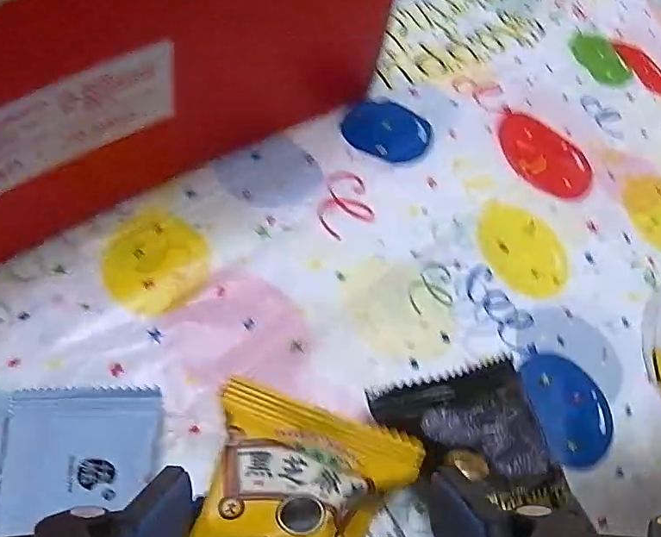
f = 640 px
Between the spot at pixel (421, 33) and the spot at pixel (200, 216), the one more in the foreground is the spot at pixel (200, 216).
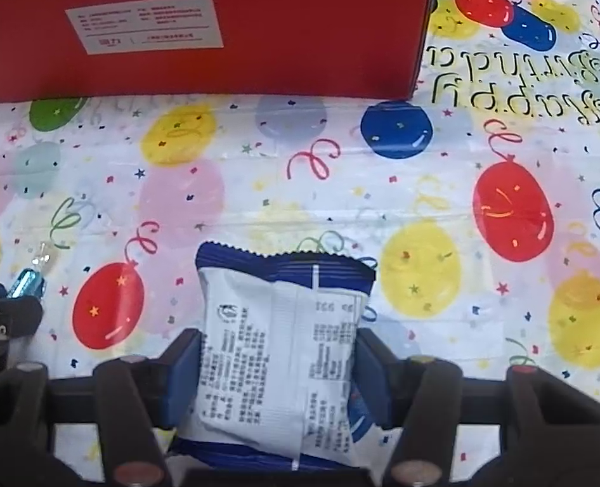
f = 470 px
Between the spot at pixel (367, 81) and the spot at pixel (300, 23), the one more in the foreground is the spot at pixel (300, 23).
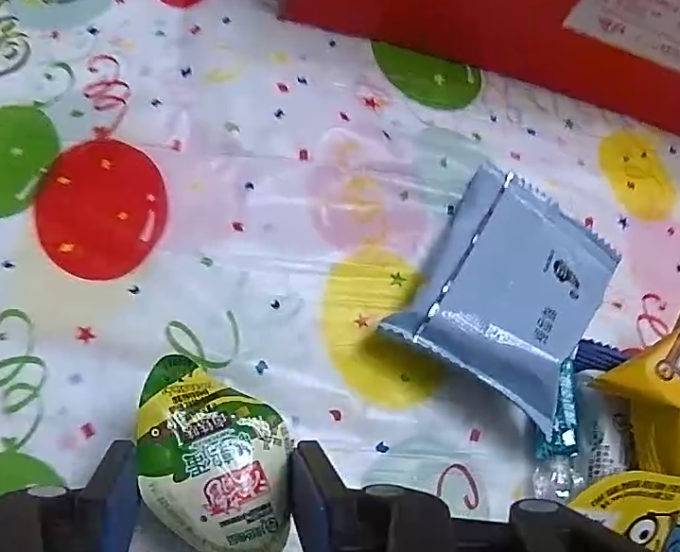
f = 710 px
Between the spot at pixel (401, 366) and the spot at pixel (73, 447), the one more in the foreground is the spot at pixel (73, 447).
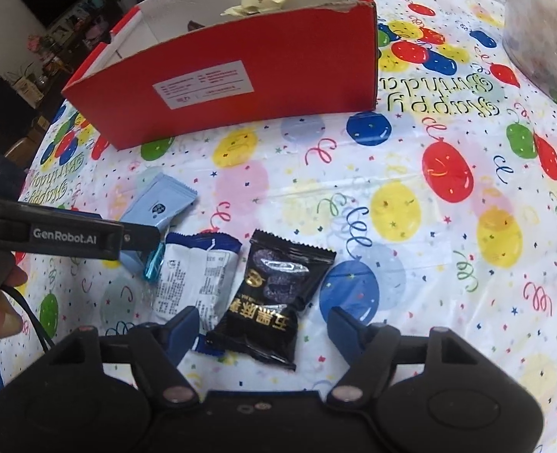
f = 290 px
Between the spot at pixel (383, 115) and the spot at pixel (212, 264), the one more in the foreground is the spot at pixel (212, 264).
